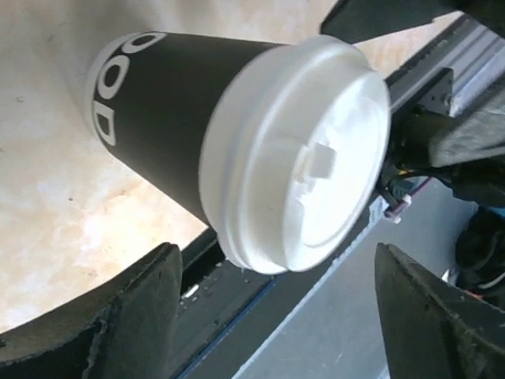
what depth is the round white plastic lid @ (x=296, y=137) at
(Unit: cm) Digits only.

14.2

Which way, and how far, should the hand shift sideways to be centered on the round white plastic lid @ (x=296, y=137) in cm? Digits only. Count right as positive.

0.6

